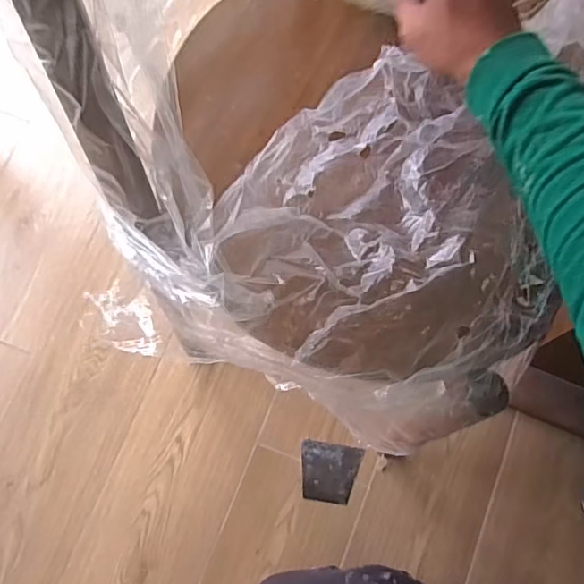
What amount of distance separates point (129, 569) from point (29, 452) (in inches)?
9.91

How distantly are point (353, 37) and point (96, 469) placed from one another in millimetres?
693

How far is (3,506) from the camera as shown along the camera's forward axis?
0.779 meters

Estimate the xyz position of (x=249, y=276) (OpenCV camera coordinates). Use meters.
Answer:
(-0.032, -0.006, 0.410)

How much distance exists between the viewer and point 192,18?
1.945ft

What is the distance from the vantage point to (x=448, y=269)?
17.89 inches

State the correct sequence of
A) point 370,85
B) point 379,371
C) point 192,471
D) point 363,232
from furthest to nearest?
point 192,471
point 370,85
point 363,232
point 379,371

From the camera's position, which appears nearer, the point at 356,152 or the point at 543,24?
the point at 356,152

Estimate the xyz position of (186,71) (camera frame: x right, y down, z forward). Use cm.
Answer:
(-10.2, -20.1, 56.4)

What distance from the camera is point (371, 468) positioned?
83.7 centimetres

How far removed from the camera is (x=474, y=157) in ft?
1.709

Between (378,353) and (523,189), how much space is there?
0.166 m

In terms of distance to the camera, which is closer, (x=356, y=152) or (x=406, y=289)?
(x=406, y=289)

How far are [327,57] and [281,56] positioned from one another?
0.153 ft

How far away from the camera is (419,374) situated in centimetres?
44.4

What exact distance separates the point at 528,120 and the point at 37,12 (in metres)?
0.330

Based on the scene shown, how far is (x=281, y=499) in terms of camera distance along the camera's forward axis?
31.76 inches

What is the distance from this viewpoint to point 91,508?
0.785 meters

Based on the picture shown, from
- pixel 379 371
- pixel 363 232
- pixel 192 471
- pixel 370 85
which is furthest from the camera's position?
pixel 192 471

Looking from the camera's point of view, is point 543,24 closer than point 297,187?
No

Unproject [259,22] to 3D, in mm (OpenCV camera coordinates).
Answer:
(-32, -255, 595)

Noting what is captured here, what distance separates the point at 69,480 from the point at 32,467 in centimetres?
6.4

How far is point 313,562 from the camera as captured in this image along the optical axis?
0.772 m
